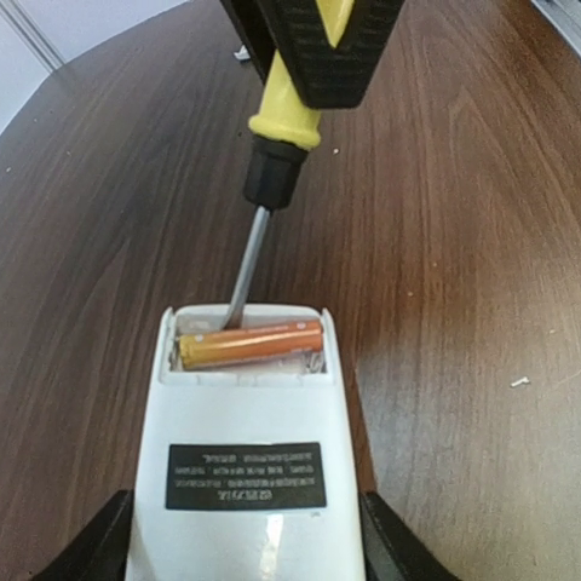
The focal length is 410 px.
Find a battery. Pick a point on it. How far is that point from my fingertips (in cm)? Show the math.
Where the fingertips would meet: pixel (245, 513), depth: about 9.3 cm
Battery: pixel (237, 345), depth: about 11.8 cm
Forward = object depth - fingertip depth = 11.8 - 9.3 = 2.5 cm
Right of the fingertips: about -0.2 cm
Down from the fingertips: about -4.0 cm
Straight-line distance = sqrt(forward^2 + right^2 + down^2) = sqrt(2.5^2 + (-0.2)^2 + (-4.0)^2) = 4.7 cm
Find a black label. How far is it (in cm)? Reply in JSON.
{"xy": [272, 477], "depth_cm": 8.8}
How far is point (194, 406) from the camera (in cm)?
10.1
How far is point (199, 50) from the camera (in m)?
0.342
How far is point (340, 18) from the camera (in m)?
0.079
